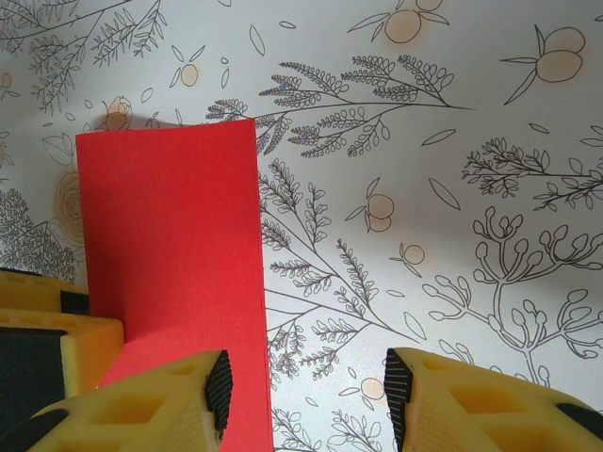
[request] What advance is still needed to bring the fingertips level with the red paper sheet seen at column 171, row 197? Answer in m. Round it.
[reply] ~0.08 metres.
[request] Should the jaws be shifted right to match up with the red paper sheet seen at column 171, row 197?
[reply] No.
